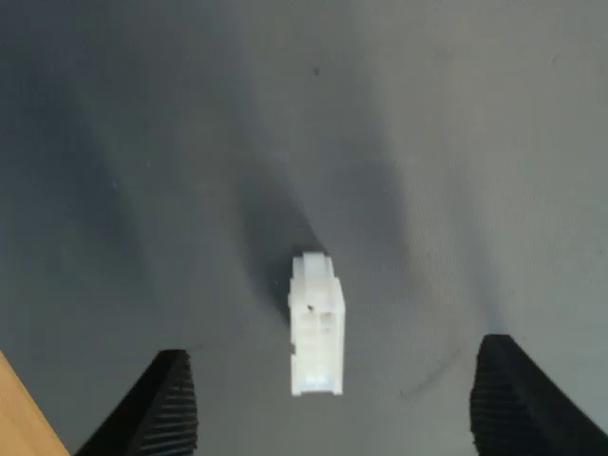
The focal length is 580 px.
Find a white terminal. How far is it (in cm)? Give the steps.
Pixel: (315, 324)
Opposite edges: (315, 251), (318, 391)
Span in pixels = sqrt((318 - 315)^2 + (391 - 251)^2) = 140 px
Real span ≈ 3.3 cm
Distance from the camera = focal length * real span / span in pixels = 580 * 3.3 / 140 = 13.7 cm
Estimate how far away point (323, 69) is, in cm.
12.5
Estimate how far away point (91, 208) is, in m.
0.137
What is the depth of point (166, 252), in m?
0.143
